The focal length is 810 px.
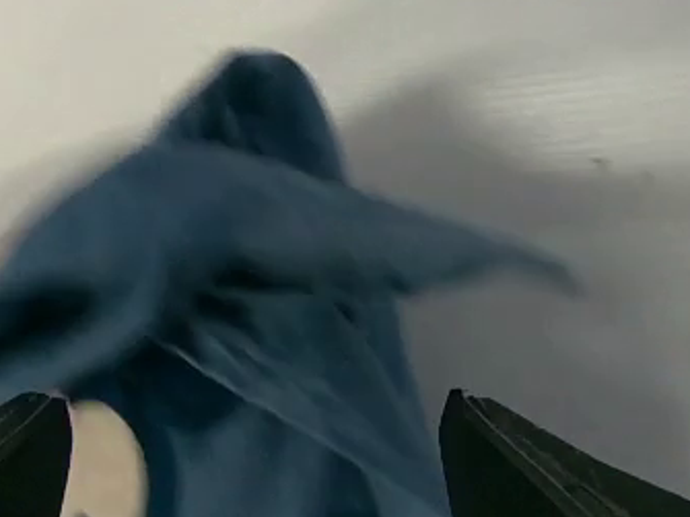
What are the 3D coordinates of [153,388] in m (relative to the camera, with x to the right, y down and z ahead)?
(-0.074, 0.050, 0.305)

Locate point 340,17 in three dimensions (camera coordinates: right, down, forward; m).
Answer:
(-0.002, -0.102, 0.351)

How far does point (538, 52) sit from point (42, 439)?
0.255m

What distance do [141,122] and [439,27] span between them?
149mm

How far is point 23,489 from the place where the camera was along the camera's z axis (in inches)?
4.63

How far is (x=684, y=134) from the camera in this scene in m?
0.306

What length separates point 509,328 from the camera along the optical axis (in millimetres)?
333

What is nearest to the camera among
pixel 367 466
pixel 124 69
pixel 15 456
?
pixel 15 456

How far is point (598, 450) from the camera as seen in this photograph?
32.4 centimetres

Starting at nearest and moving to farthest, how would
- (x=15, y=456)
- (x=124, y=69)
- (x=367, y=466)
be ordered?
(x=15, y=456)
(x=367, y=466)
(x=124, y=69)

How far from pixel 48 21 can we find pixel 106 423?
21.9 centimetres

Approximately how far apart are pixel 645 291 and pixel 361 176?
12.2cm

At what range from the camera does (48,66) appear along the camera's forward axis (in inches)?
16.03

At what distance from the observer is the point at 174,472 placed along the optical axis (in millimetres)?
301

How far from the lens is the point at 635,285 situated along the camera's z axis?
12.39 inches

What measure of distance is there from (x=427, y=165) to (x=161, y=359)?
0.134 m

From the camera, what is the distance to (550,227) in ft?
1.065

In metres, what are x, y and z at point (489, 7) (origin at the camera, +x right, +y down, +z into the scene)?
(0.055, -0.098, 0.328)

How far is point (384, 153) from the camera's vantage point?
350mm

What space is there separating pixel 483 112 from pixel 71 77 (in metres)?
0.208

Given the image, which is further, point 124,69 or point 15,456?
point 124,69

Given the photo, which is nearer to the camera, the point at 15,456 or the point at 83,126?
the point at 15,456

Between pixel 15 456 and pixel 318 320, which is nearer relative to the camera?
pixel 15 456
